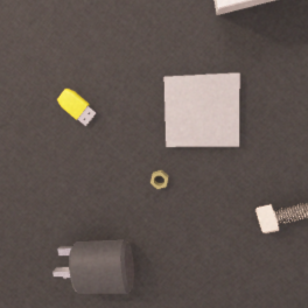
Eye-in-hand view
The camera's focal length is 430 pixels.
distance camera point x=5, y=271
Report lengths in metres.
~0.399 metres
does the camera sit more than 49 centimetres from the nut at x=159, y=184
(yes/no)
No
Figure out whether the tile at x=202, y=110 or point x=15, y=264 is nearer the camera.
The tile at x=202, y=110
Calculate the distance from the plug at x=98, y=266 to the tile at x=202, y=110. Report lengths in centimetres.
~14.8 centimetres
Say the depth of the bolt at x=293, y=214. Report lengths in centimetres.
~33.8 centimetres
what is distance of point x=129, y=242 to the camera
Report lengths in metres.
~0.375 metres
